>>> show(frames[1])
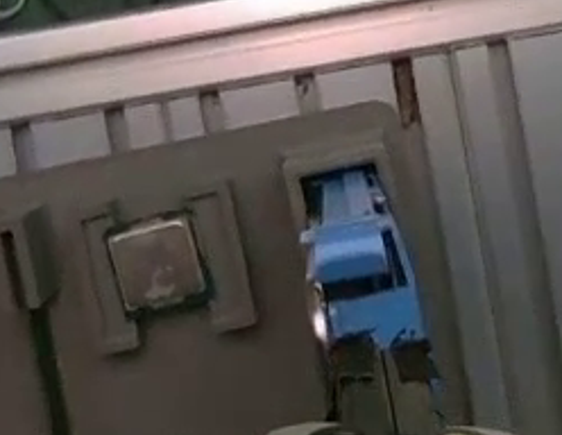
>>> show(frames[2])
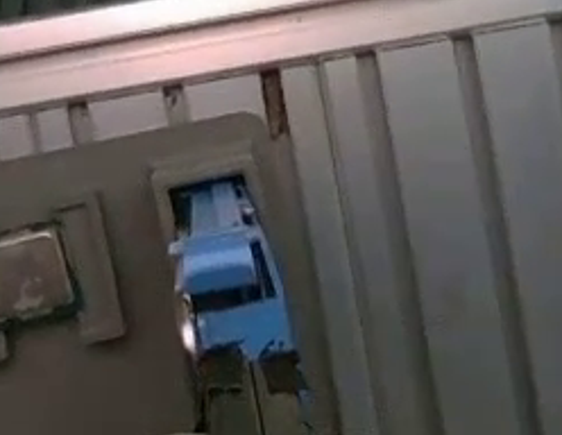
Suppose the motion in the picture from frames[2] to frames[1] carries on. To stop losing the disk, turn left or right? right
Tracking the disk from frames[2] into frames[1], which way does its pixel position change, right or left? right
